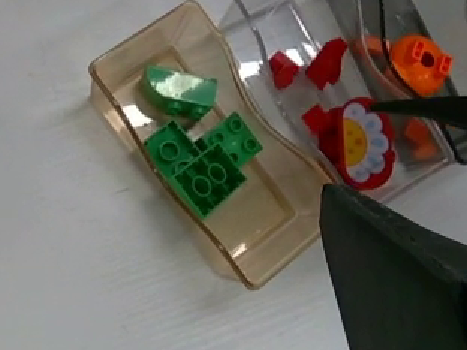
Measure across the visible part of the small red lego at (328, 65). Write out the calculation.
Physical span: about 3.5 cm
Edges: (315, 84), (345, 42)
Span in the image = sqrt((345 - 315)^2 + (84 - 42)^2) = 52 px
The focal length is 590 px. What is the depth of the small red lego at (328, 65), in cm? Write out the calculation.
Depth = focal length * physical span / span in the image = 590 * 3.5 / 52 = 39.7 cm
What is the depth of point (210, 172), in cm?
37.3
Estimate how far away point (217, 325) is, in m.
0.38
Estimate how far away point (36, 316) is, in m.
0.36
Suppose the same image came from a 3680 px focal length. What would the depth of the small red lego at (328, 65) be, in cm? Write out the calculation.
Depth = focal length * physical span / span in the image = 3680 * 3.5 / 52 = 247.7 cm
